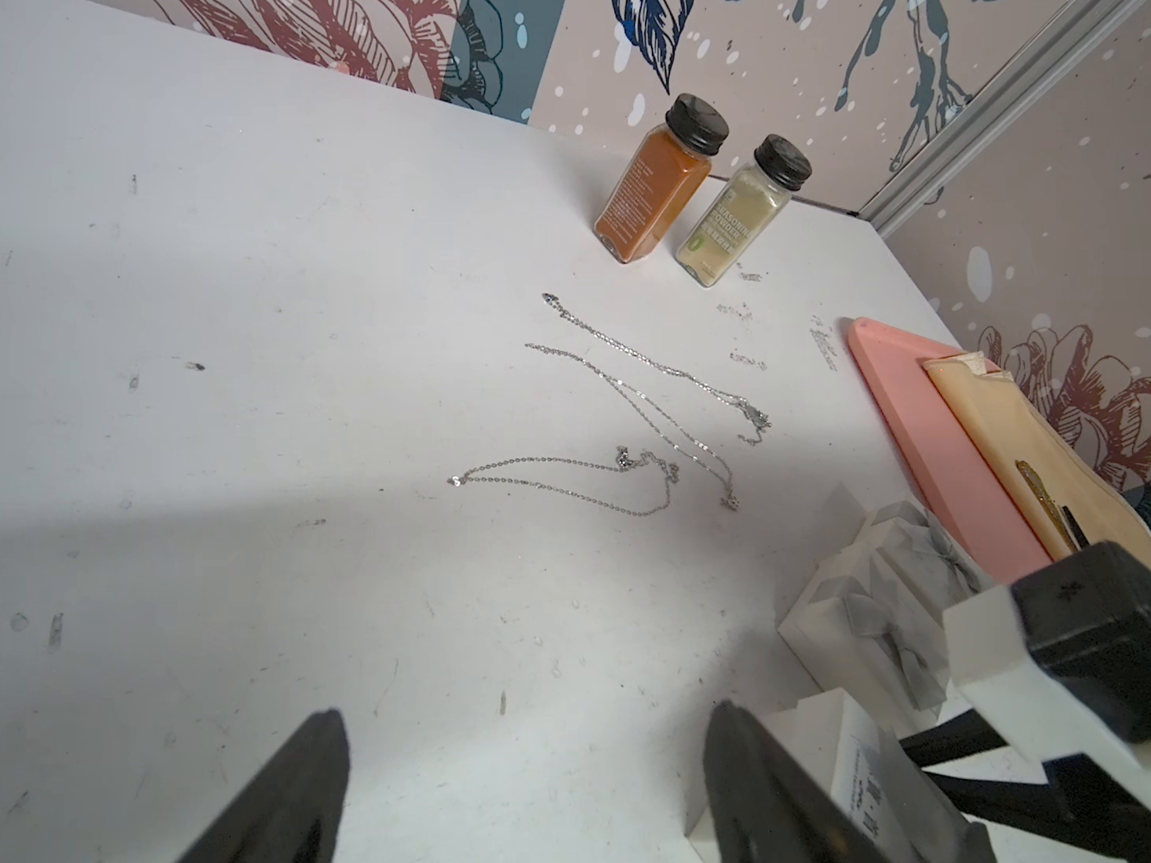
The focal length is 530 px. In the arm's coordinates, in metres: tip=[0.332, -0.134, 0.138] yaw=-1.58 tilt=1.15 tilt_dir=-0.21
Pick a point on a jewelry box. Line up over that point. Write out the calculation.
Jewelry box: pixel (843, 764)
Spot straight below the gripper: (380, 791)
Gap right in the picture ≈ 0.160 m
Gap up in the picture ≈ 0.008 m
Picture right, in the arm's axes = (cos(yaw), sin(yaw)) = (cos(-1.58), sin(-1.58)) = (-0.009, -1.000)
Picture up, in the arm's axes = (-sin(yaw), cos(yaw)) = (1.000, -0.009)
Move = gap right × picture right + gap up × picture up = 0.160 × (-0.009, -1.000) + 0.008 × (1.000, -0.009) = (0.007, -0.160) m
Goal = tip + move = (0.332, -0.134) + (0.007, -0.160) = (0.339, -0.294) m
Length of the move = √(0.007² + (-0.160)²) = 0.160 m
Lined up before the move (within 0.02 m)? 0.160 ≥ 0.02, so no
